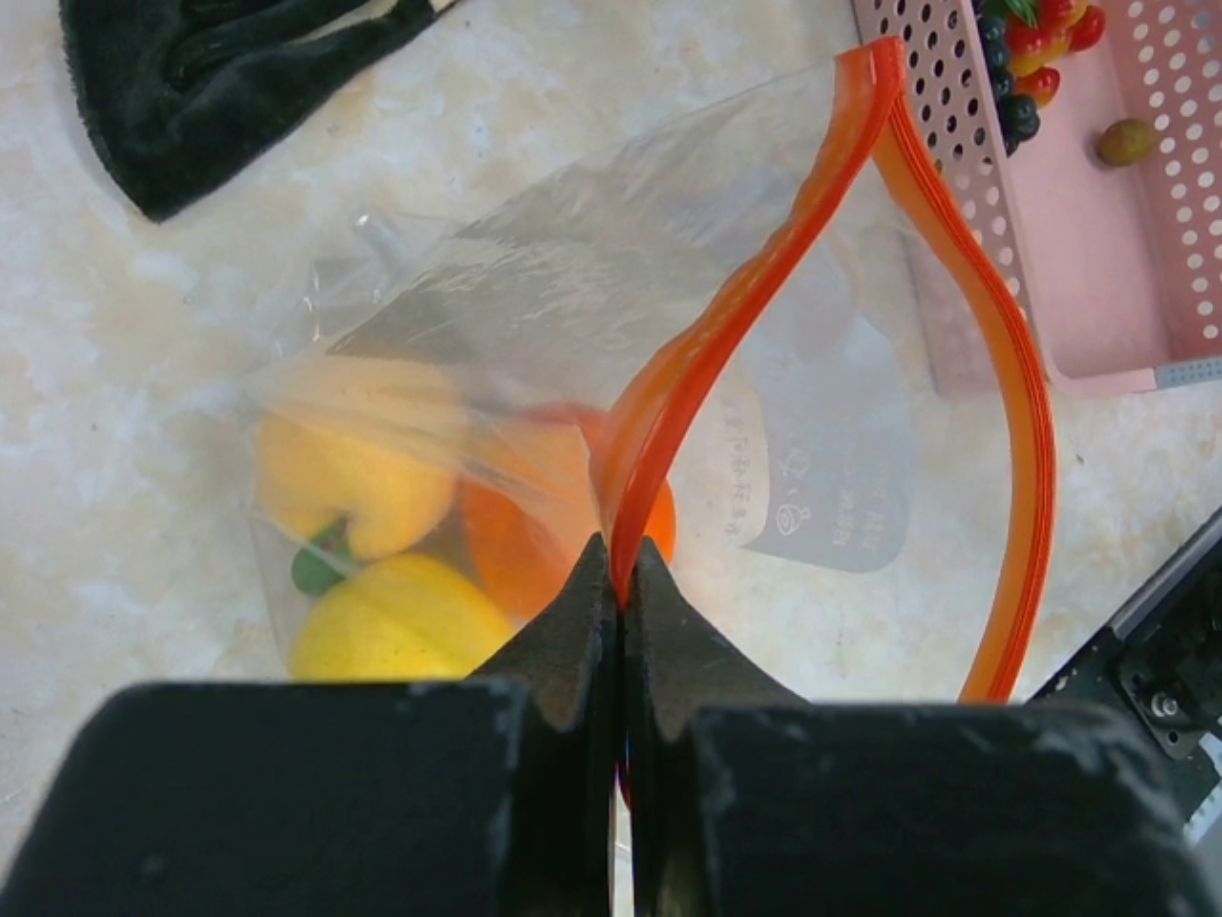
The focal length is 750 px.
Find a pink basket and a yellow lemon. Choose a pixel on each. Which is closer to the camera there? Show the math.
Pink basket: pixel (1114, 268), depth ≈ 46.2 cm
Yellow lemon: pixel (409, 619), depth ≈ 28.4 cm
Comparison: 28.4 < 46.2
Answer: yellow lemon
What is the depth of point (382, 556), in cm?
30.0
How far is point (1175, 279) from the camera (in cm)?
46.4
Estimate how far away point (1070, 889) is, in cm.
2.9
